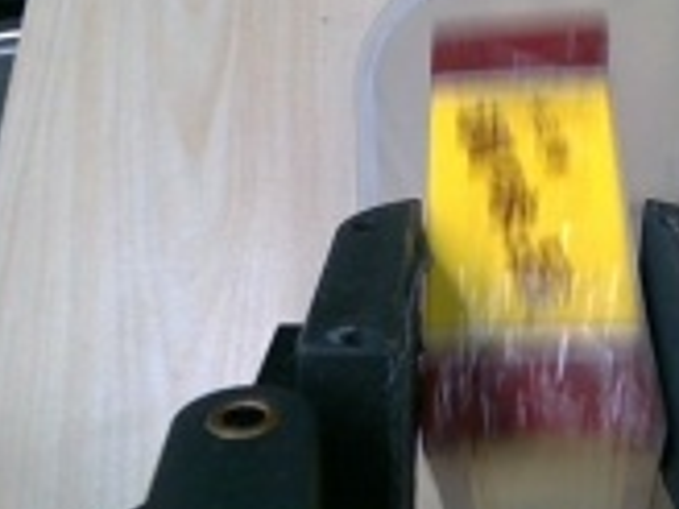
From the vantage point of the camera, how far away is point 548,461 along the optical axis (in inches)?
3.32

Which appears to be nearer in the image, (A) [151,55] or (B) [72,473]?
(B) [72,473]

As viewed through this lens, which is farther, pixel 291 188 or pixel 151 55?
pixel 151 55

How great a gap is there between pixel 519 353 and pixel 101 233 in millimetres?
213

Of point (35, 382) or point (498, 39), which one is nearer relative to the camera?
point (498, 39)

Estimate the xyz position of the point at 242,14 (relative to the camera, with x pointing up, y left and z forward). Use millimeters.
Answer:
(81, 32, 303)

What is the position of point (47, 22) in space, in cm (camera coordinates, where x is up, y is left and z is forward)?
(8.1, 10.0, 32.1)

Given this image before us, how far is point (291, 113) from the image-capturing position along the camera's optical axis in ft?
0.92

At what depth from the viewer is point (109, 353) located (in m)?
0.26

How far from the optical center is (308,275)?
0.26 meters

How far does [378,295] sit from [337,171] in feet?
0.62

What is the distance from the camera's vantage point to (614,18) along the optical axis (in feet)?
0.60

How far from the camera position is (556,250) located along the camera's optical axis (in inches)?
3.54

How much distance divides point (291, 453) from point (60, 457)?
0.657 feet

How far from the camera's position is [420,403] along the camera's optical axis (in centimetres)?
8.5

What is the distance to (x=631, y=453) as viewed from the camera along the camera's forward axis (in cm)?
8.2

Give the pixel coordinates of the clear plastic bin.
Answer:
[407, 122]

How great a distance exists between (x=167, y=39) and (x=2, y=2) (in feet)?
3.45
